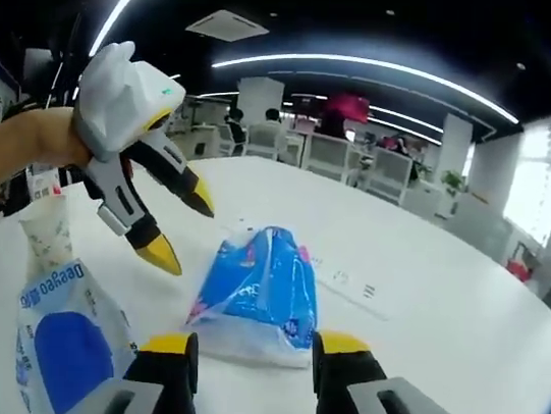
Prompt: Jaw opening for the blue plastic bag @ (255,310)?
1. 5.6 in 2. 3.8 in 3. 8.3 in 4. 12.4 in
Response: 2

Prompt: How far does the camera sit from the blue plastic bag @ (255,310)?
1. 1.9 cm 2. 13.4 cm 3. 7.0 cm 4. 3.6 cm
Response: 2

